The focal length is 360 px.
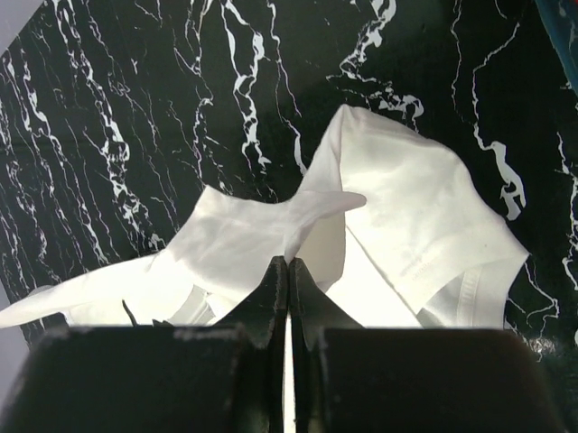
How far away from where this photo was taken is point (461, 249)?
0.785 feet

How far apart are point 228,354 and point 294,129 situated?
27.6 cm

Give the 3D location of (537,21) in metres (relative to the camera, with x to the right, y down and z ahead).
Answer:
(0.140, -0.114, 0.200)

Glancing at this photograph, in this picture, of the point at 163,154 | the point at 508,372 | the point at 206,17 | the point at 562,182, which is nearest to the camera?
the point at 508,372

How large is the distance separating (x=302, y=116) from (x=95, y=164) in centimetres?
30.7

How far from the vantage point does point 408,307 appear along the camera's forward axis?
0.269 meters

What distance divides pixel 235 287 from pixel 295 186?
10.8 centimetres

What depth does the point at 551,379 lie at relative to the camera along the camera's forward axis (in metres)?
0.242

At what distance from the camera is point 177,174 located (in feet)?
1.241

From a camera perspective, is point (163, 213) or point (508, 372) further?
point (163, 213)

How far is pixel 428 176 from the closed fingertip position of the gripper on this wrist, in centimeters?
14.1

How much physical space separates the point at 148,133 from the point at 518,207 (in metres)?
0.354

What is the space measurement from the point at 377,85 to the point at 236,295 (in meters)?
0.179

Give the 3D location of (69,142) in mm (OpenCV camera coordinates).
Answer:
(-299, -105, 467)

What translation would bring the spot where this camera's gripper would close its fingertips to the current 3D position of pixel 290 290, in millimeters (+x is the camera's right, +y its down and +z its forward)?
(1, 2, -41)

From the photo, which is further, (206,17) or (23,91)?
(23,91)

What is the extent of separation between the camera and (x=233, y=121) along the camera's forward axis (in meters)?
0.324

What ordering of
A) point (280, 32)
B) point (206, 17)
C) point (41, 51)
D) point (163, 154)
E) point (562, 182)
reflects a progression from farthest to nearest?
1. point (41, 51)
2. point (163, 154)
3. point (206, 17)
4. point (280, 32)
5. point (562, 182)

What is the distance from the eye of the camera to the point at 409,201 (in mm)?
252

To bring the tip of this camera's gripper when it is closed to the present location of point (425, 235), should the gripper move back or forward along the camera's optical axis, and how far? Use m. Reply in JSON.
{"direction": "forward", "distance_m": 0.102}

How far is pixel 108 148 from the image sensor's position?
428 millimetres

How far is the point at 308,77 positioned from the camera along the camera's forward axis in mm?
278

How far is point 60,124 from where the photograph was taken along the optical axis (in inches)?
18.44

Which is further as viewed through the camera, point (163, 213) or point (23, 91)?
point (23, 91)

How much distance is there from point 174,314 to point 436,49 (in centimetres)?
38.8

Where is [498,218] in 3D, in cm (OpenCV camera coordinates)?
(13.2, -0.1, 22.5)

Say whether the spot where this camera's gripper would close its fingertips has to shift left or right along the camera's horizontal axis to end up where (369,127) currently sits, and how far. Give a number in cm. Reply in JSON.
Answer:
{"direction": "right", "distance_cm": 5.5}
